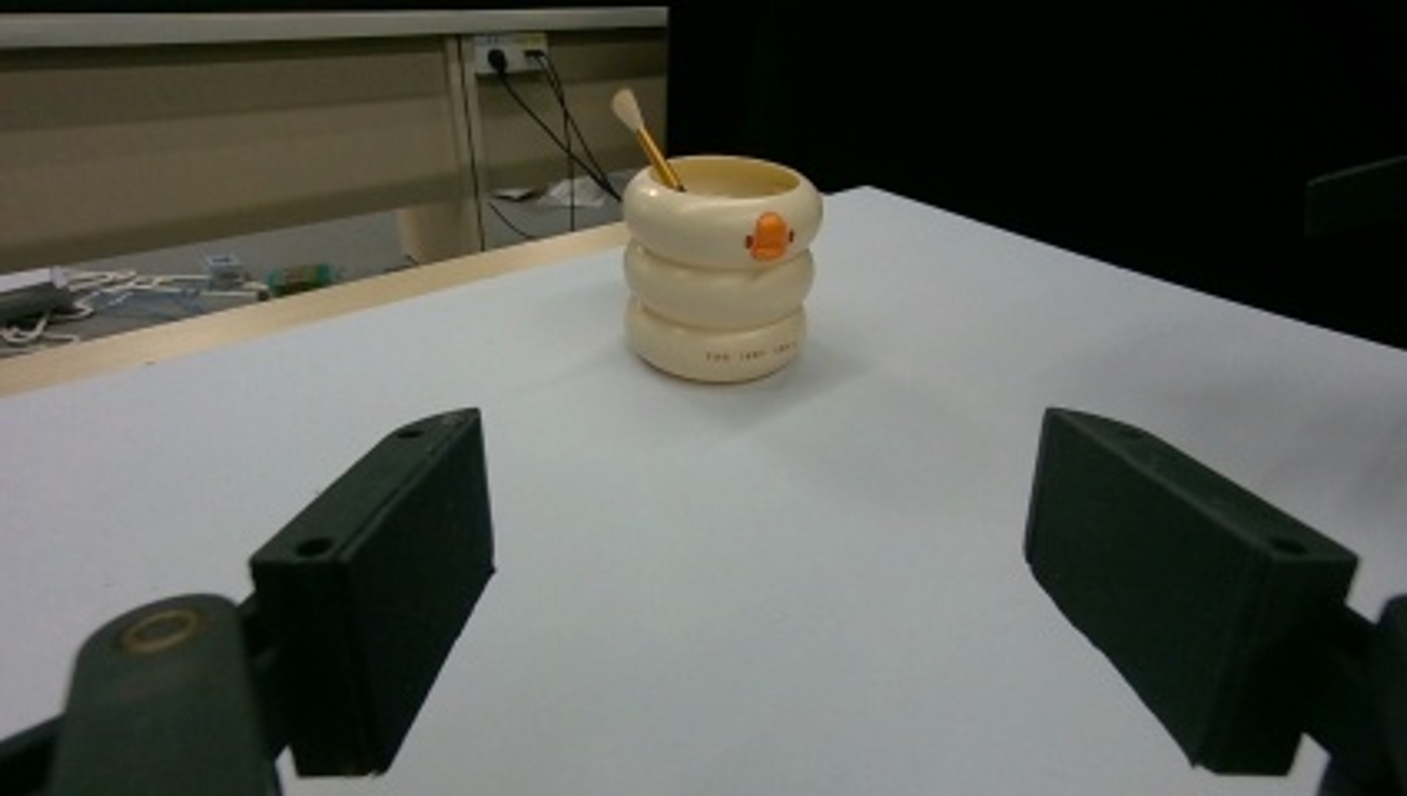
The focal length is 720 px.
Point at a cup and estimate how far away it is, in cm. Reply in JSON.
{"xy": [721, 266], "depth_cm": 34.9}
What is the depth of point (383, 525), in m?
0.07
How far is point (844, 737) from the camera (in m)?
0.22
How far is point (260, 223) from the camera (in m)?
1.55
